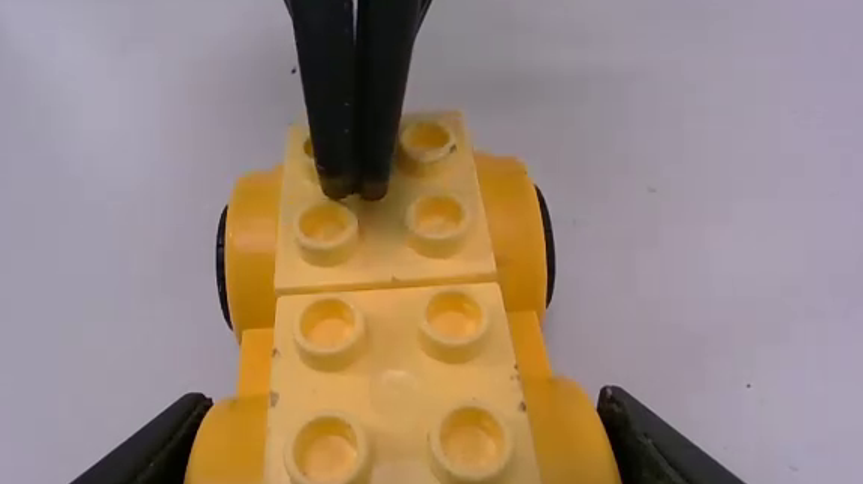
The gap between the jaw tips and the block at [400, 456] is about 2.9 cm.
